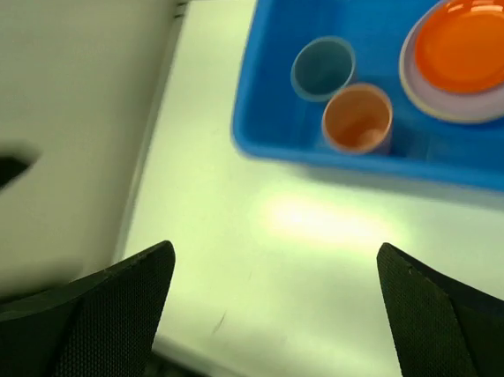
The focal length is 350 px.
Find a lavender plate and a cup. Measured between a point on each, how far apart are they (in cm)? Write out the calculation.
Lavender plate: pixel (484, 107), depth ≈ 46.4 cm
Cup: pixel (322, 70), depth ≈ 51.7 cm
Difference across the image ≈ 22.4 cm
Depth difference = 51.7 − 46.4 = 5.3 cm
Total distance = √(difference across the image² + depth difference²) = √(22.4² + 5.3²) = 23.0 cm
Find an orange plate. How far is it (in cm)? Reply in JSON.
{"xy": [476, 42], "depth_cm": 47.8}
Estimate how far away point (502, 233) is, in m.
0.466
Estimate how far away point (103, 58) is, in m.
0.666
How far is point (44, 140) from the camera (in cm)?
60.1
